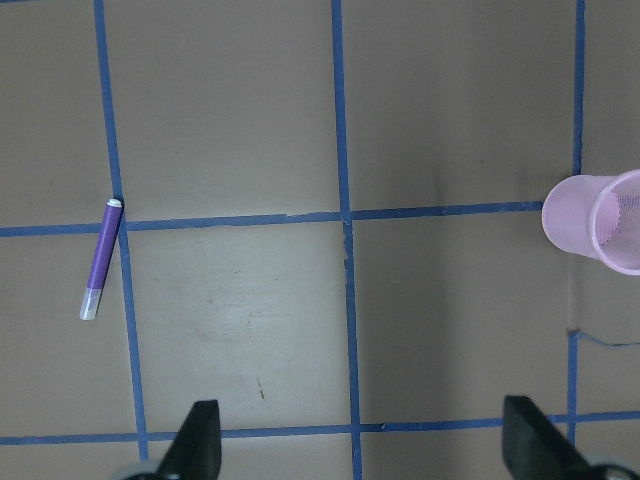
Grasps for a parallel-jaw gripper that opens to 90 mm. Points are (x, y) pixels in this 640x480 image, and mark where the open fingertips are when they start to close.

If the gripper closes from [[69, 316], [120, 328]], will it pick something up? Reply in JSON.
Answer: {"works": false, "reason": "off_balance"}

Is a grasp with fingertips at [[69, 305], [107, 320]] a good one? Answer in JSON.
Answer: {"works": false, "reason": "off_balance"}

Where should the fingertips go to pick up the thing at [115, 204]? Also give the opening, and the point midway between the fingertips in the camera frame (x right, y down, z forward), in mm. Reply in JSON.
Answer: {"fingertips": [[87, 255], [119, 265]], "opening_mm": 36, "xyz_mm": [-234, 20, 495]}

